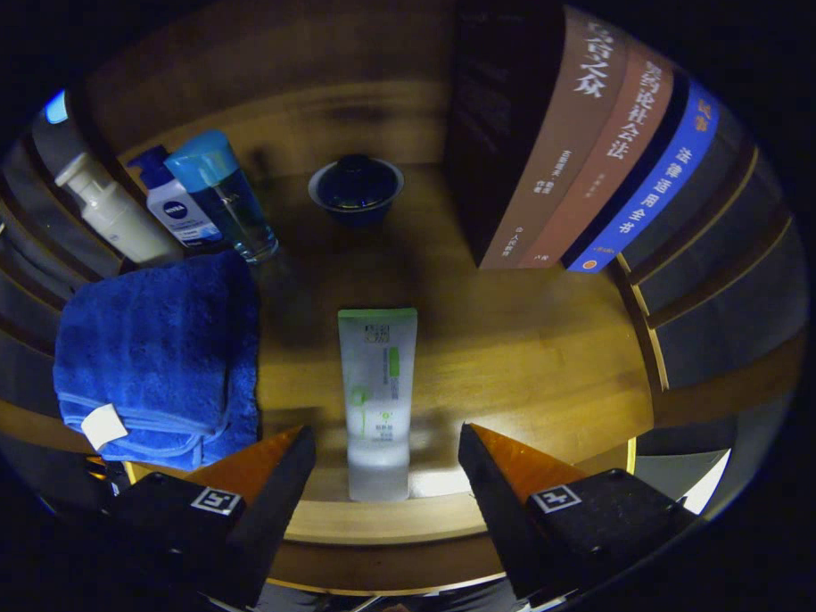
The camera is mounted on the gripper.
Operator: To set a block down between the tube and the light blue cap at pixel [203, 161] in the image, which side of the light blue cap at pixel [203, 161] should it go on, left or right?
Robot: right
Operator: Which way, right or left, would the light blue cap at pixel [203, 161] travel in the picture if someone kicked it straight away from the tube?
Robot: left
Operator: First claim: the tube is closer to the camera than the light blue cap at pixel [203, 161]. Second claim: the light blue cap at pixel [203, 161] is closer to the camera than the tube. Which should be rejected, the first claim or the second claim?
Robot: the first claim
